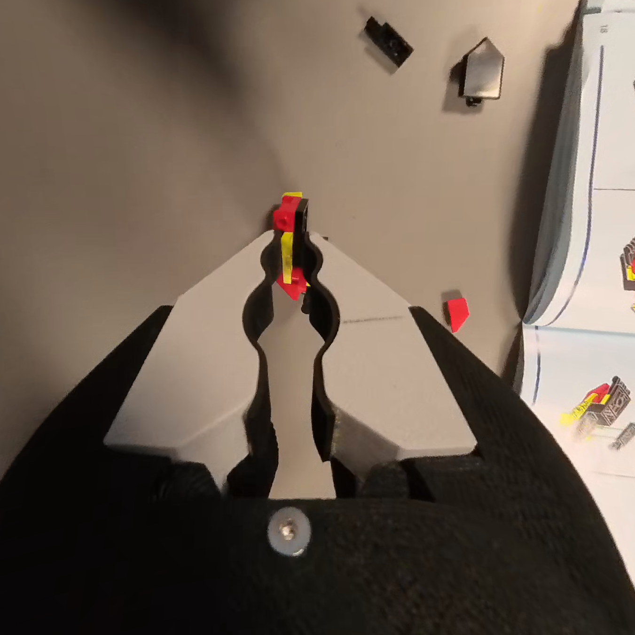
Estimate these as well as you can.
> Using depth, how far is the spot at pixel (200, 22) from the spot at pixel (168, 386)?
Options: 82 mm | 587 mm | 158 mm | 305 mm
158 mm
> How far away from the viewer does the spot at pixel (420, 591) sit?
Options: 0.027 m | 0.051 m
0.051 m
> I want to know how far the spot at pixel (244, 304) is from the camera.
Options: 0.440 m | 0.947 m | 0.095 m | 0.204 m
0.095 m
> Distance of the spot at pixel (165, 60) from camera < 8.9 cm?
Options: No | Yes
No
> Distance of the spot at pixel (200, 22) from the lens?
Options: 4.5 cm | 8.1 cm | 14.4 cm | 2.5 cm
14.4 cm
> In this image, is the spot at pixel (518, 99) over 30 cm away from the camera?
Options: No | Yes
No
